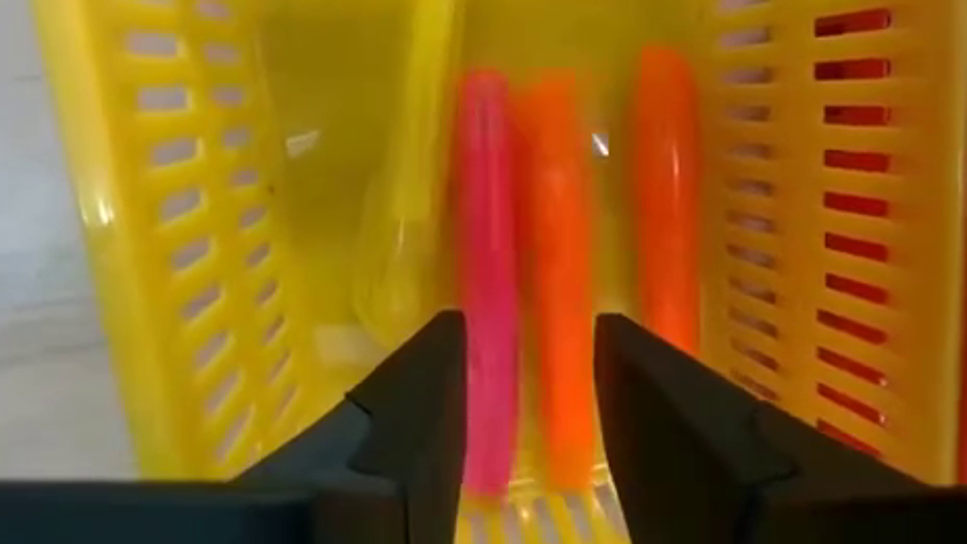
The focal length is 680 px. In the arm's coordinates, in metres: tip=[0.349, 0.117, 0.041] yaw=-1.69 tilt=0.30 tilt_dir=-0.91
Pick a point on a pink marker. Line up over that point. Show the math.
Pink marker: pixel (480, 267)
Going straight down, the gripper lands at: (510, 316)
Error right in the image ≈ -0.006 m
Error up in the image ≈ 0.009 m
Image right, in the arm's axes = (cos(yaw), sin(yaw)) = (cos(-1.69), sin(-1.69)) = (-0.119, -0.993)
Image up, in the arm's axes = (-sin(yaw), cos(yaw)) = (0.993, -0.119)
Move = error right * image right + error up * image up = -0.006 * (-0.119, -0.993) + 0.009 * (0.993, -0.119) = (0.010, 0.005) m
New position = tip + move = (0.349, 0.117) + (0.010, 0.005) = (0.359, 0.122) m
Length of the move = sqrt(0.010^2 + 0.005^2) = 0.011 m
Already lined up (within 0.02 m)? 0.011 < 0.02, so yes
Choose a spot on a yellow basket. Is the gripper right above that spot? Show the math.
Yellow basket: pixel (121, 207)
Going straight down, the gripper lands at: (510, 316)
Error right in the image ≈ -0.056 m
Error up in the image ≈ 0.027 m
Image right, in the arm's axes = (cos(yaw), sin(yaw)) = (cos(-1.69), sin(-1.69)) = (-0.119, -0.993)
Image up, in the arm's axes = (-sin(yaw), cos(yaw)) = (0.993, -0.119)
Move = error right * image right + error up * image up = -0.056 * (-0.119, -0.993) + 0.027 * (0.993, -0.119) = (0.033, 0.052) m
New position = tip + move = (0.349, 0.117) + (0.033, 0.052) = (0.382, 0.169) m
Length of the move = sqrt(0.033^2 + 0.052^2) = 0.062 m
Lined up (within 0.02 m)? 0.062 >= 0.02, so no
